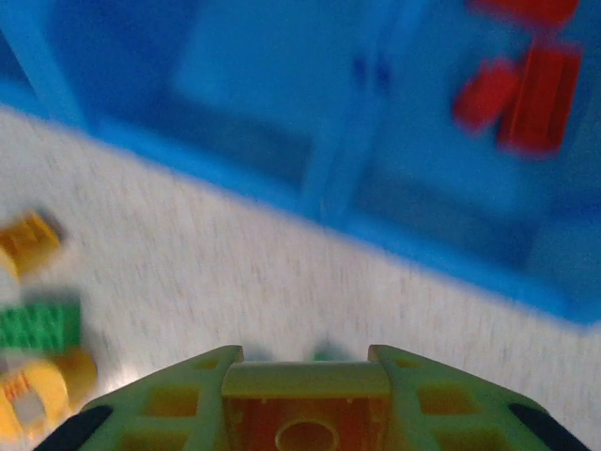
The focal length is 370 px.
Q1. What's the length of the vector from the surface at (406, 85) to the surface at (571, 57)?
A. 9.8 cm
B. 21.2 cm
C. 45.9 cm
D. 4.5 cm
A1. A

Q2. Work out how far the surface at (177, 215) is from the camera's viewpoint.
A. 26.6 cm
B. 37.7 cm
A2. A

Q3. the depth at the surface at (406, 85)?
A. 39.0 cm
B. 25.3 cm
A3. B

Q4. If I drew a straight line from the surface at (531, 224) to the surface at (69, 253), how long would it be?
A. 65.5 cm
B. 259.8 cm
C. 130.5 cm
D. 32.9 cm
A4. D

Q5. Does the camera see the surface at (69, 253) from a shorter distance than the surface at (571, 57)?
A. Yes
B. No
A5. B

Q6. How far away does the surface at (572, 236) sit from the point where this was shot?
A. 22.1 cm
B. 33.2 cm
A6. A

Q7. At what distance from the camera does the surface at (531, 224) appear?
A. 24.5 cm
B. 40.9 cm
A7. A

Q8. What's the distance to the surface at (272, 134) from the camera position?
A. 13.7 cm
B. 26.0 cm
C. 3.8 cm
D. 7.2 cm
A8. B

